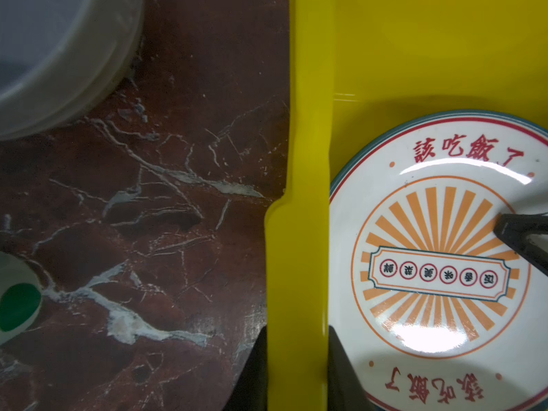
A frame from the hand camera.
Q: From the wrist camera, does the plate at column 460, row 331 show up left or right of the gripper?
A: Right.
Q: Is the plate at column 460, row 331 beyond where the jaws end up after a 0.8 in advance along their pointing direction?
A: Yes.
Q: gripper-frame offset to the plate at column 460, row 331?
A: 4.7 in right, 2.6 in down, 1.9 in forward.
